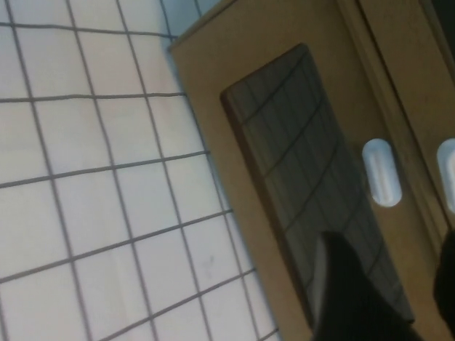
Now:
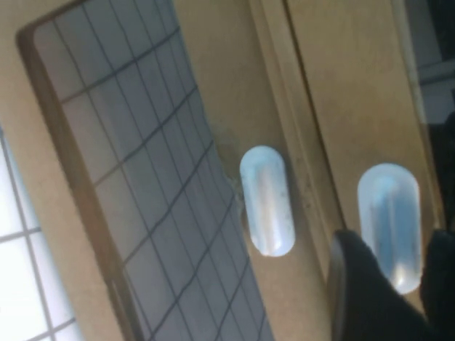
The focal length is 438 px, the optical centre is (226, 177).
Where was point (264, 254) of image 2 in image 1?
[382, 205]
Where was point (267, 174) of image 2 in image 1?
[380, 155]
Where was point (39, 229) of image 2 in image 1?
[231, 210]
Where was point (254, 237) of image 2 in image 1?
[374, 196]
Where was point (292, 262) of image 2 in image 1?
[401, 209]
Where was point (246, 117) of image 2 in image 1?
[363, 123]
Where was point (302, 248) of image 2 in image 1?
[407, 199]
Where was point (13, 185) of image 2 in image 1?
[216, 182]
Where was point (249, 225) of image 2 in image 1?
[371, 189]
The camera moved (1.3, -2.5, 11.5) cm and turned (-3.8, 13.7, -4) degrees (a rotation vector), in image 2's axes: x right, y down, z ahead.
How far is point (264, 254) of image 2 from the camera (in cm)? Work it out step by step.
Match in image 1: (382, 205)
Lens distortion: small
With the camera's turn undone = (382, 205) rotated by (3.8, -13.7, 4) degrees = (270, 182)
Parallax in y = 182 - 254 = -72 px
Pixels from centre = 182 - 177 = 5 px
Depth = (focal length × move down - pixels from centre × move ahead) / parallax = (438 × (-2.5) - 5 × 11.5) / (-72) = (-1095 - 57.5) / (-72) = -1152.5 / (-72) = 16.0 cm
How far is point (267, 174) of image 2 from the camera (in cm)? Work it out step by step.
Match in image 1: (380, 155)
Lens distortion: small
With the camera's turn undone = (380, 155) rotated by (3.8, -13.7, 4) degrees = (272, 134)
Parallax in y = 134 - 174 = -40 px
Pixels from centre = 134 - 177 = -43 px
Depth = (focal length × move down - pixels from centre × move ahead) / parallax = (438 × (-2.5) - (-43) × 11.5) / (-40) = (-1095 - (-494.5)) / (-40) = -600.5 / (-40) = 15.0 cm
